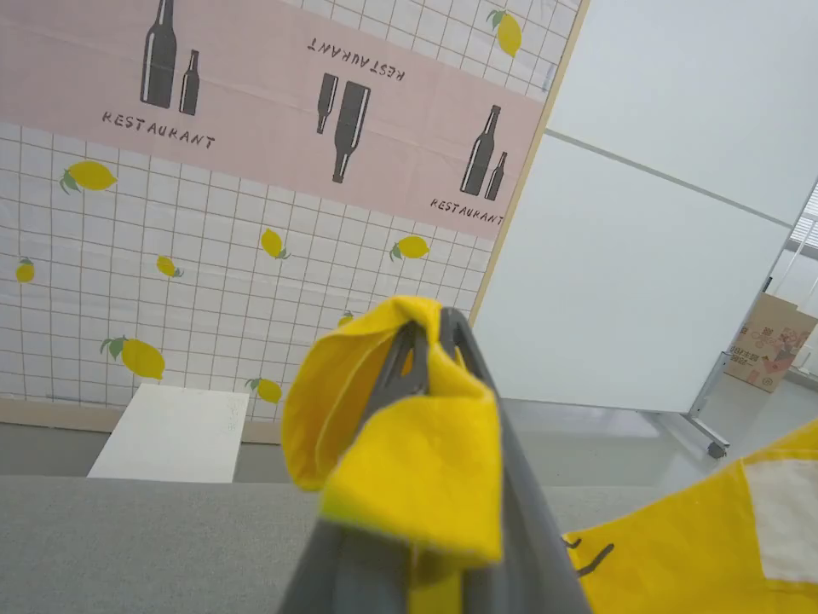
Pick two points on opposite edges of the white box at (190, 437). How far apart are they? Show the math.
True size: about 22.4 cm
Edges: (113, 429), (240, 443)
Size in pixels = sqrt((240 - 113)^2 + (443 - 429)^2) = 128 px
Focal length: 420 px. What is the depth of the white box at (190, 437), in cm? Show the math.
Distance from the camera = focal length * true size / size in pixels = 420 * 22.4 / 128 = 73.5 cm
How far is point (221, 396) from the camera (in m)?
0.89
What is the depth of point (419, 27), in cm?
73.3
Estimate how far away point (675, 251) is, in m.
1.30
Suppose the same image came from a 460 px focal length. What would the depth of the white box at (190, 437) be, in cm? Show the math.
Distance from the camera = focal length * true size / size in pixels = 460 * 22.4 / 128 = 80.5 cm
